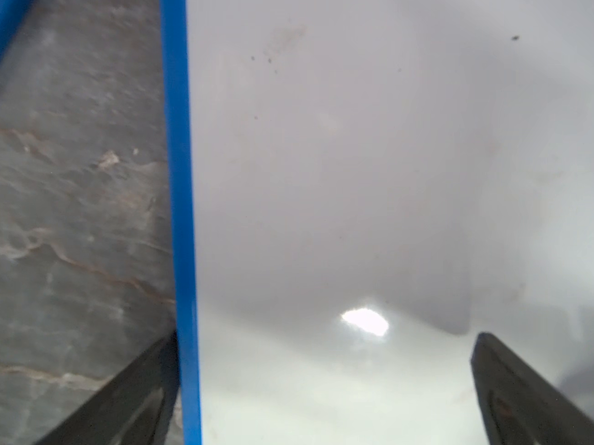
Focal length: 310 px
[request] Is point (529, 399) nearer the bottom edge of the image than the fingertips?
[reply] yes
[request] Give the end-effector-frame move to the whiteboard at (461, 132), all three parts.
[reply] right 0.040 meters, up 0.060 meters, forward 0.021 meters
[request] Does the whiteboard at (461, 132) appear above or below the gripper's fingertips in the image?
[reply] above
